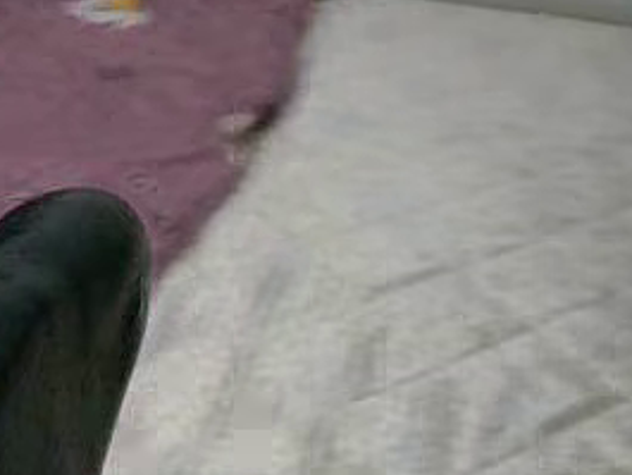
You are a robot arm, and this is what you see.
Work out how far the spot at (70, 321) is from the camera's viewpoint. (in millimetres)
82 millimetres
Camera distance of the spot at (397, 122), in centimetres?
103.5 centimetres
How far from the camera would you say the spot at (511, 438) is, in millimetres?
653 millimetres
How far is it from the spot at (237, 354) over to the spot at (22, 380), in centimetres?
64.9 centimetres
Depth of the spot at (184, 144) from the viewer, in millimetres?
927 millimetres
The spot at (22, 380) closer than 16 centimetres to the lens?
yes
